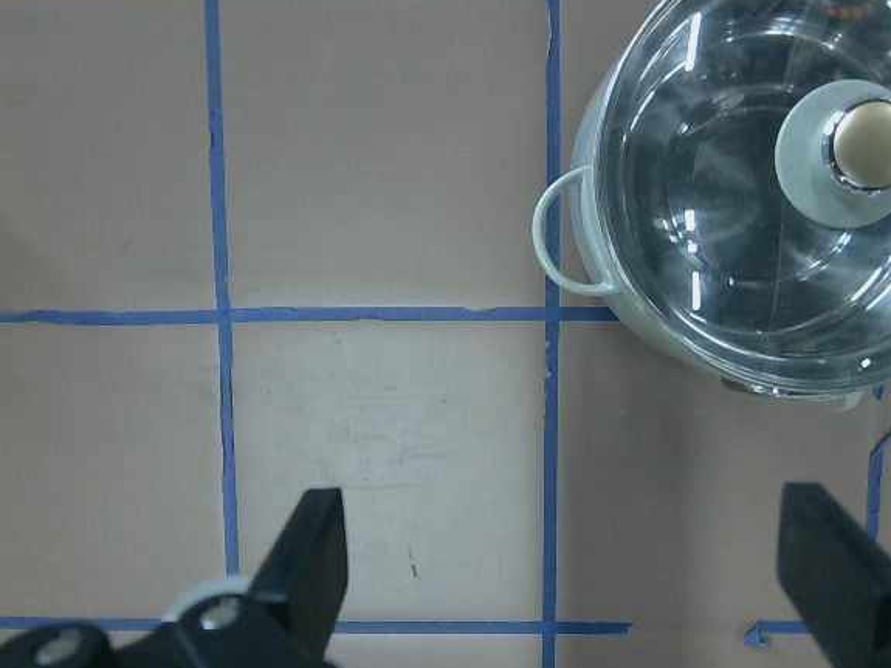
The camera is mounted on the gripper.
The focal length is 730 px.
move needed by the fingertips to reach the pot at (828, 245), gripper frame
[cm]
19 centimeters right, 3 centimeters up, 33 centimeters forward.
